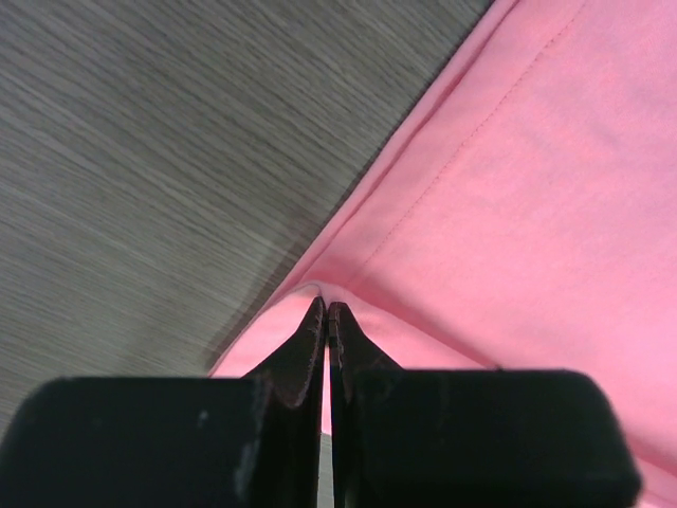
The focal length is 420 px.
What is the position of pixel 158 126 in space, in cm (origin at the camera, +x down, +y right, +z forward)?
(-4.5, -6.3, 14.2)

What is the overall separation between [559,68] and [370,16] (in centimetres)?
6.6

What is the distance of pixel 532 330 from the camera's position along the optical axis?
8.04 inches

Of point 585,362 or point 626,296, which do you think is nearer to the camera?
point 626,296

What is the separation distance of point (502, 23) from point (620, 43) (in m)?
0.042

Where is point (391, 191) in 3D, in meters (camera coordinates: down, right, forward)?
(-0.025, 0.020, 0.160)

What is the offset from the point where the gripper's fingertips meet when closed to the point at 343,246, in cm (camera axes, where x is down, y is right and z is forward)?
(-2.2, 0.5, 2.3)

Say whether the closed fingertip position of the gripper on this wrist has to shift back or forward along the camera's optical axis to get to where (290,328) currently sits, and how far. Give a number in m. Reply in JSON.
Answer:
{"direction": "forward", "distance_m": 0.040}

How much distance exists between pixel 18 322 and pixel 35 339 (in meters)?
0.011

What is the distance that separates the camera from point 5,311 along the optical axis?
0.591 ft

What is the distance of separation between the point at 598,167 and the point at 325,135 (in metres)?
0.106

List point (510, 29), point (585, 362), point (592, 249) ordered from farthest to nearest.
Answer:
point (585, 362), point (592, 249), point (510, 29)

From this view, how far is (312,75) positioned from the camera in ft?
0.449

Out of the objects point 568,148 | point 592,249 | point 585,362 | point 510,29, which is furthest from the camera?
point 585,362

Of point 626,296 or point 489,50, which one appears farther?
point 626,296

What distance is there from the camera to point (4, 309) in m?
0.180

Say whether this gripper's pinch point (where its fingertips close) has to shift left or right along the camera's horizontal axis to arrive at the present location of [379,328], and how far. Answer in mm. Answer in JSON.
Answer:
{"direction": "right", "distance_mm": 21}

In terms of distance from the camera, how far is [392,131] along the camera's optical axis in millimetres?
148

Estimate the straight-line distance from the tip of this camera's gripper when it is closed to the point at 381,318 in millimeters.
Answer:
47

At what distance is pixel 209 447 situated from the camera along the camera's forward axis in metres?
0.030

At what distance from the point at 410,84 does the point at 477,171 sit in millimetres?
42

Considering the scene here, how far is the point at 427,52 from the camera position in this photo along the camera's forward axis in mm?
135

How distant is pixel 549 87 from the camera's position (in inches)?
5.61

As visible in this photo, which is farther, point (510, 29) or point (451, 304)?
point (451, 304)

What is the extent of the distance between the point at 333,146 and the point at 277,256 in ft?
0.170

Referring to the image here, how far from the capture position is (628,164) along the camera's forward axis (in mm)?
160

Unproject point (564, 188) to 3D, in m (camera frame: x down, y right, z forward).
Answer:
(-0.027, 0.089, 0.163)
